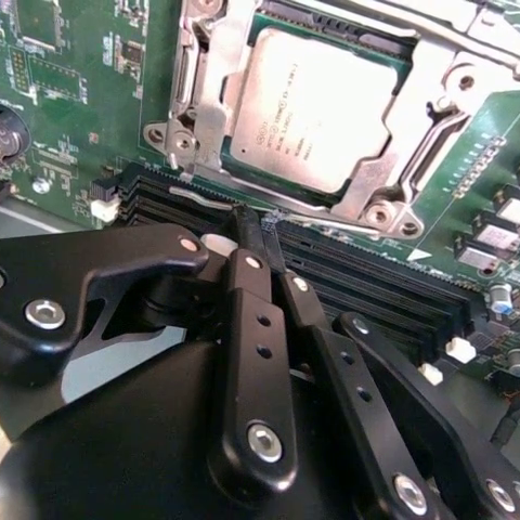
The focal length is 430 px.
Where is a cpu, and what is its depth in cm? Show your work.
Location: (315, 108)
Opposite edges: (244, 91), (387, 138)
Size in pixels = √((387 - 244)² + (138 - 91)²) = 151 px
True size ≈ 4.3 cm
Distance = focal length · true size / size in pixels = 430 · 4.3 / 151 = 12.2 cm
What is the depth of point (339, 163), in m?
0.130
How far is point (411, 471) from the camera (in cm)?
6.9
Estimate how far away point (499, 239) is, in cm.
13.1
